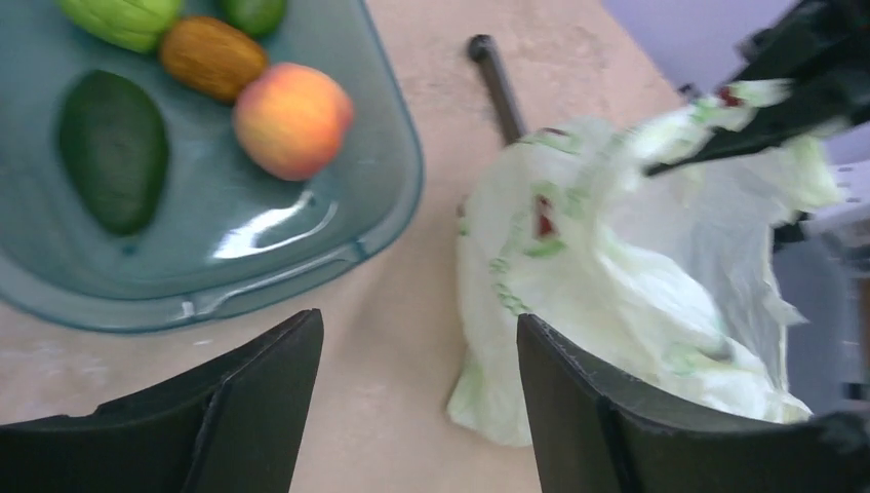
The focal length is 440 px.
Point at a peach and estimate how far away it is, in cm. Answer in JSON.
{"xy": [294, 105], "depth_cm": 28.6}
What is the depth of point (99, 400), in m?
0.258
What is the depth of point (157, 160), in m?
0.261
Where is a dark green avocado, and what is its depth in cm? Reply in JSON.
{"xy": [113, 143], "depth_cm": 24.5}
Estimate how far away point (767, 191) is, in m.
0.237
